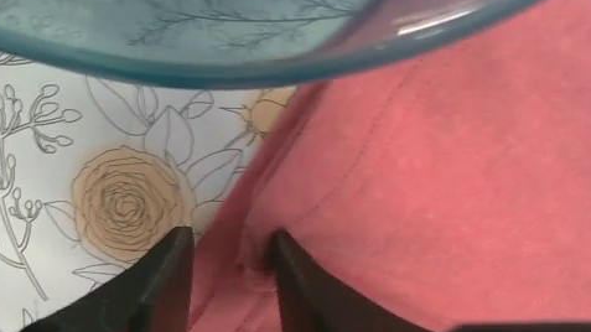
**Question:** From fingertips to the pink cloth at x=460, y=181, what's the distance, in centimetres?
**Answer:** 7.3 cm

